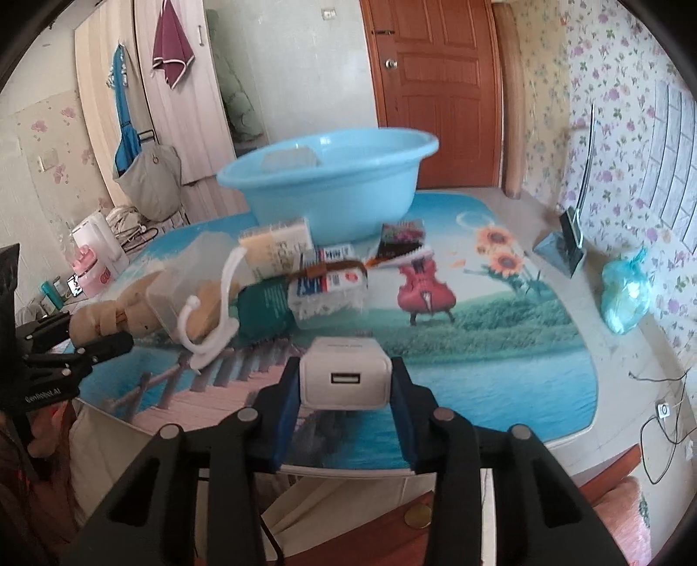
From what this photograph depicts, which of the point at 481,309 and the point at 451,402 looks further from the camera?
the point at 481,309

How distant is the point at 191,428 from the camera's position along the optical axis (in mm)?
133

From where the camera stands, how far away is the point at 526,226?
119.9cm

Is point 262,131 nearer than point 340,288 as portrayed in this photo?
No

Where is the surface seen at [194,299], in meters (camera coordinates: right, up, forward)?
(-0.099, -0.004, 0.158)

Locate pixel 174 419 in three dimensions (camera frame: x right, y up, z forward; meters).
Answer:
(-0.113, -0.084, 0.137)

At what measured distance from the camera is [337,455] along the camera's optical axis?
0.117 meters

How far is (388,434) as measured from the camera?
122mm

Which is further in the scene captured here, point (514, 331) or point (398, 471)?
point (514, 331)

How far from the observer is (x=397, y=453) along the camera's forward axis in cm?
11.4

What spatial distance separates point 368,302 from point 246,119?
50.09 inches

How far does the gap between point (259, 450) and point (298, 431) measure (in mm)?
72

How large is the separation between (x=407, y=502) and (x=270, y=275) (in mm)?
208

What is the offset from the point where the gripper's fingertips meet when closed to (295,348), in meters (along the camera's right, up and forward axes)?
(-0.034, 0.000, 0.045)

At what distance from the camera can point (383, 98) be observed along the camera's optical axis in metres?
1.245

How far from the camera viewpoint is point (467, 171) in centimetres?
155.2

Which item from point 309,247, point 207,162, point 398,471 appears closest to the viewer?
point 398,471

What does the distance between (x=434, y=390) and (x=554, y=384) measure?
8.0 centimetres

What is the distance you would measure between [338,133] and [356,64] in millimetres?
1299

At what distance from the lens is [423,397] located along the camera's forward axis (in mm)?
86

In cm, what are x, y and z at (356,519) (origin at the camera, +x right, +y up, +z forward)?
(0.7, -13.3, 11.6)

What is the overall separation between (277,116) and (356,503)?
5.593 feet

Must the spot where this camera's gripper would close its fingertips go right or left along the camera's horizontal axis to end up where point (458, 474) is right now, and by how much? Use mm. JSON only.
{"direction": "right", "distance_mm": 26}

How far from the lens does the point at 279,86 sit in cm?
116.4

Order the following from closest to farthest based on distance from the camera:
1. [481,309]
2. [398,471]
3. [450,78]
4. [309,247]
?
[398,471] → [481,309] → [309,247] → [450,78]

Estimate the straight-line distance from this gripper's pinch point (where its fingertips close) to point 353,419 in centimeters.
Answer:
3.1

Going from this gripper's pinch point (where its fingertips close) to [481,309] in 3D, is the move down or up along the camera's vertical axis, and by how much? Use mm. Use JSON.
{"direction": "up", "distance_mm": 25}
